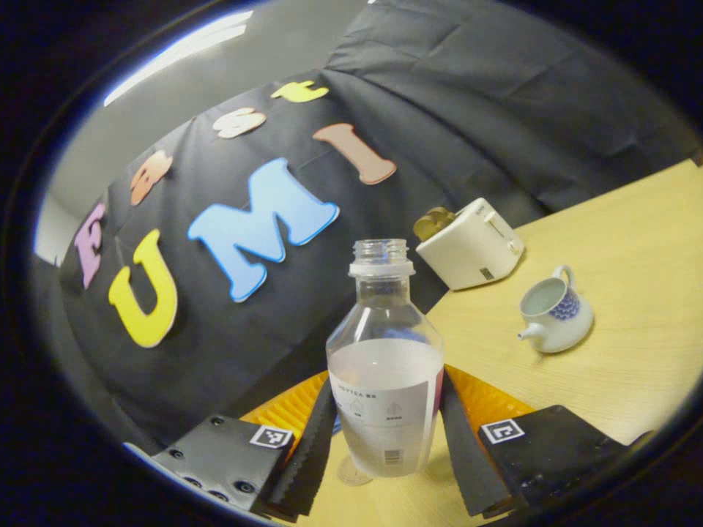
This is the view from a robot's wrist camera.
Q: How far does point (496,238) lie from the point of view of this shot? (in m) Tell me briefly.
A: From the lens, point (496,238) is about 0.381 metres away.
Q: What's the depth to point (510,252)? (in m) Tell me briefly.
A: Point (510,252) sits 0.378 metres from the camera.
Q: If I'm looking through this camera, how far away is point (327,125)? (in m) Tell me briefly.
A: The estimated depth of point (327,125) from the camera is 0.708 metres.
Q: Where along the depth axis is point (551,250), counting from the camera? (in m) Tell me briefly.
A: Measured from the camera, point (551,250) is 0.309 metres away.
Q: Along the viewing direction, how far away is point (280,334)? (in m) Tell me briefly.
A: The camera is separated from point (280,334) by 0.532 metres.
